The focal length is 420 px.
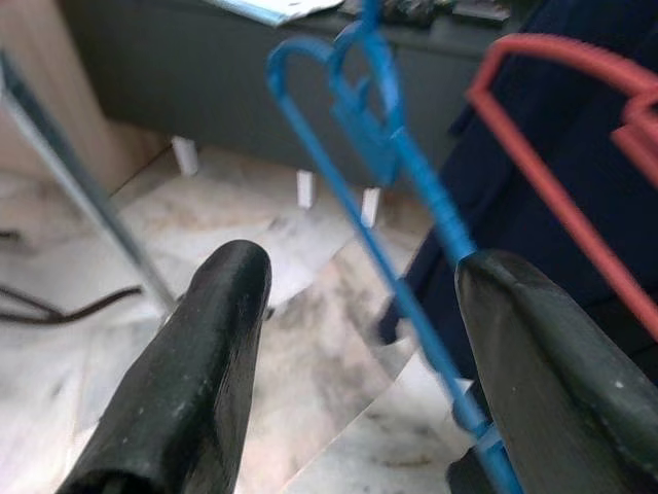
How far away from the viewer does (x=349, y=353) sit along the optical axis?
0.921 meters

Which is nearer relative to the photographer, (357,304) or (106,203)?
(106,203)

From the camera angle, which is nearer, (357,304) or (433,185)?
(433,185)

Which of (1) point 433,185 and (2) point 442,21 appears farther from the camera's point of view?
(2) point 442,21

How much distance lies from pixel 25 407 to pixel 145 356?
3.220ft

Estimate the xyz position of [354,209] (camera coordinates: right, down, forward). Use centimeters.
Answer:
(1.0, -2.0, 22.4)

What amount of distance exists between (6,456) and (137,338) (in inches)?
11.29

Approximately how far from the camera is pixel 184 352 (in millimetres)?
61

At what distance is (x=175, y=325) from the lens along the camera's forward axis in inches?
2.61

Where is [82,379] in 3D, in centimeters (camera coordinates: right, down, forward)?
(-51.4, 27.0, 84.4)

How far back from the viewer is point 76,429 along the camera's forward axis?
2.554ft

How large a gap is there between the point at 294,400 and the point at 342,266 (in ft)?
1.229

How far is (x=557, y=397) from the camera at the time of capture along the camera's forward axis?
63 mm

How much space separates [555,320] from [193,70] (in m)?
0.977

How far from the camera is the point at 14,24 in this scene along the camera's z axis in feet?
2.794

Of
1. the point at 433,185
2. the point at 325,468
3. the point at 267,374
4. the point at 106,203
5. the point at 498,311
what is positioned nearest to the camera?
the point at 498,311

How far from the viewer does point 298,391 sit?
2.810 ft

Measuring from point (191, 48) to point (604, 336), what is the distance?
961mm

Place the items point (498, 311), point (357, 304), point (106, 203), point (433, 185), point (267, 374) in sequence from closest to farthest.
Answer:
point (498, 311)
point (433, 185)
point (106, 203)
point (267, 374)
point (357, 304)

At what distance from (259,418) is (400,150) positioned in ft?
2.515

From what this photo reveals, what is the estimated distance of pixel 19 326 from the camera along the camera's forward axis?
91.8 centimetres

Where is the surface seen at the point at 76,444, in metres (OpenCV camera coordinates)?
(-0.475, 0.363, 0.761)

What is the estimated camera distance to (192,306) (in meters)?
0.070
